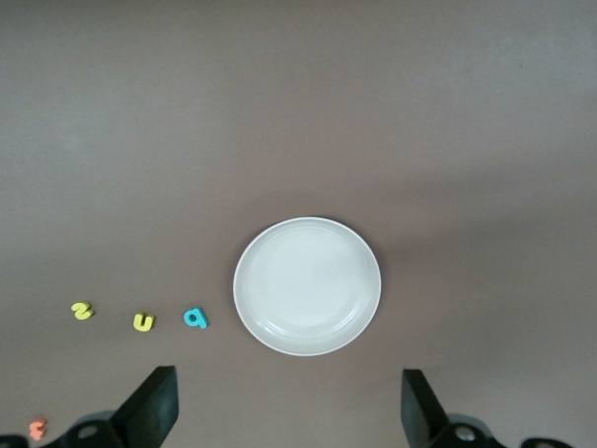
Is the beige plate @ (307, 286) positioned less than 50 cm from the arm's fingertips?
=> yes
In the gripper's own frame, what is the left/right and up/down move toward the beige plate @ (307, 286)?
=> 0.1 cm left, 5.1 cm down
